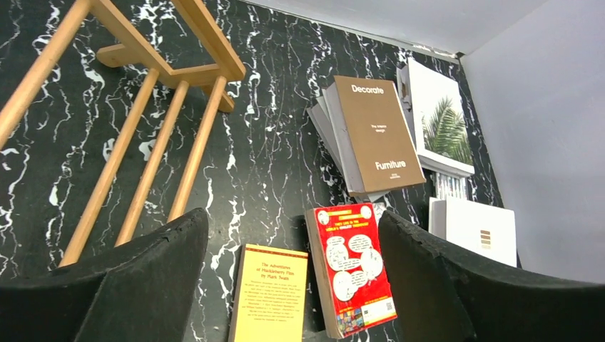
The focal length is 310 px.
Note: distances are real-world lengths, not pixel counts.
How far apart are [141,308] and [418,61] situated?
2.974 feet

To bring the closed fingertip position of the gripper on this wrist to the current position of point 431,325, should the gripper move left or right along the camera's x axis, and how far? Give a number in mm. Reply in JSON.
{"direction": "right", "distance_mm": 42}

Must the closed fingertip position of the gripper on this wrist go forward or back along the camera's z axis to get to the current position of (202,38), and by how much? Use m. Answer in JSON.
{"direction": "forward", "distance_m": 0.238}

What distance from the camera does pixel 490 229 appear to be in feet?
2.163

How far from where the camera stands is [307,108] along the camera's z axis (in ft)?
2.020

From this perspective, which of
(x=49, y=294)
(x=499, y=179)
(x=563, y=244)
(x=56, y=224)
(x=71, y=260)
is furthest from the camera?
(x=499, y=179)

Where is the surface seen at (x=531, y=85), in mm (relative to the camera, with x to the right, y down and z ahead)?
(603, -229, 783)

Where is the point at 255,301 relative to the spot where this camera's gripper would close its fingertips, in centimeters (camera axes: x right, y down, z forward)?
(-5.8, 16.4, 29.1)

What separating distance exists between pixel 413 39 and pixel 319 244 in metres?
0.669

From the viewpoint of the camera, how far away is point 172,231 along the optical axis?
10.6 centimetres

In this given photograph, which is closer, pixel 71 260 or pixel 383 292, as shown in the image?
pixel 71 260

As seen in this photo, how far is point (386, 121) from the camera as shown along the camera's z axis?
0.589 meters

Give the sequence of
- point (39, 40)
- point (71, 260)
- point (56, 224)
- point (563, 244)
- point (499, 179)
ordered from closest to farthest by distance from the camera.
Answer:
point (71, 260) < point (56, 224) < point (39, 40) < point (563, 244) < point (499, 179)

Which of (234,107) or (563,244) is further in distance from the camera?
(563,244)

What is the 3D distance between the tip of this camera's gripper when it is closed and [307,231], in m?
0.394

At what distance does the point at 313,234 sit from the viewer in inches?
19.66

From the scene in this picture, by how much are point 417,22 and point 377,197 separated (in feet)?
1.684

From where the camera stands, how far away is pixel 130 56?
443 millimetres

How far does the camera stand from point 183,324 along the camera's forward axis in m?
0.115

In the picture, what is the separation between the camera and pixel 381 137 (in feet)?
1.867

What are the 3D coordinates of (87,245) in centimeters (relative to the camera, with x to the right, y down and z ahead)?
(-27.0, 9.2, 39.3)

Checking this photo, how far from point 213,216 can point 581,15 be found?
922mm

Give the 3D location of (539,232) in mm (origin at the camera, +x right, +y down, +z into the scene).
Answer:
(599, 145, 750)

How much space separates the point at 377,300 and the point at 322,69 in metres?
0.472

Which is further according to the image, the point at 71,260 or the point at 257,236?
the point at 257,236

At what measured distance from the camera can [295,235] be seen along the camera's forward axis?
0.522 meters

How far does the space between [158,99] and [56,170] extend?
0.175 m
